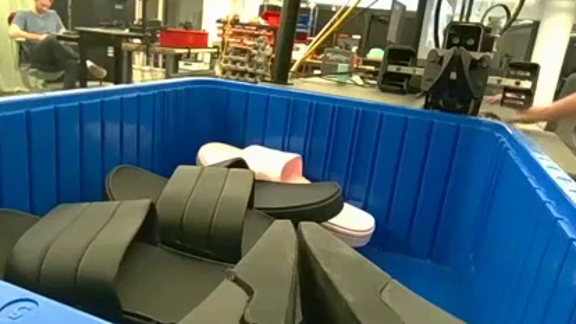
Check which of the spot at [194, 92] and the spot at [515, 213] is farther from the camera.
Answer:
The spot at [194, 92] is the farther one.
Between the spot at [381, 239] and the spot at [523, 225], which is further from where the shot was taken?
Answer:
The spot at [381, 239] is deeper.
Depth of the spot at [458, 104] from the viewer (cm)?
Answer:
It's 67.6 cm away.
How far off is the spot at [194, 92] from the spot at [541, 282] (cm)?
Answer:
Around 48.7 cm.
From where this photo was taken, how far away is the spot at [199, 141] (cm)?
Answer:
67.3 cm from the camera.
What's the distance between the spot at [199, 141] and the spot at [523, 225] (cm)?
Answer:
The distance is about 45.5 cm.
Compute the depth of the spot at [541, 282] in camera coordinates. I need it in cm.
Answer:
Approximately 28.2 cm.
